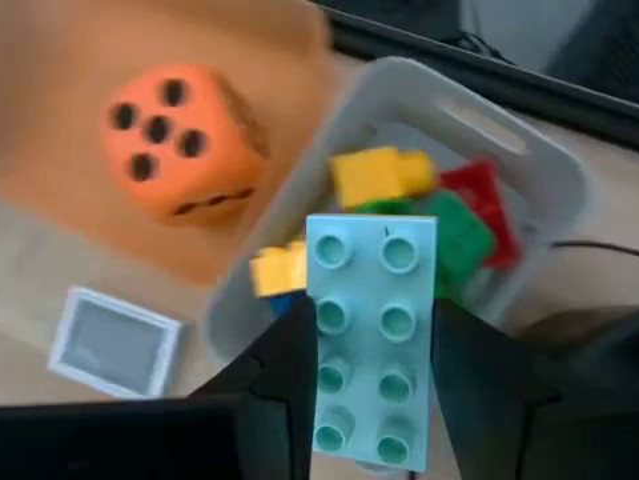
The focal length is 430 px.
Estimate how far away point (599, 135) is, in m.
0.283
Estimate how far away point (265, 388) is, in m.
0.062
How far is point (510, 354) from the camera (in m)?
0.074
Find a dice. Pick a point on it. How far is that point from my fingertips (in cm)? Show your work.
Where the fingertips would meet: at (377, 315), depth ~ 10.9 cm
Dice: at (181, 132), depth ~ 24.4 cm
Ahead = object depth - fingertip depth = 24.4 - 10.9 = 13.5 cm
Right of the fingertips ~ -9.8 cm
Down from the fingertips ~ -8.1 cm
Straight-line distance = sqrt(ahead**2 + right**2 + down**2) = sqrt(13.5**2 + (-9.8)**2 + (-8.1)**2) = 18.5 cm
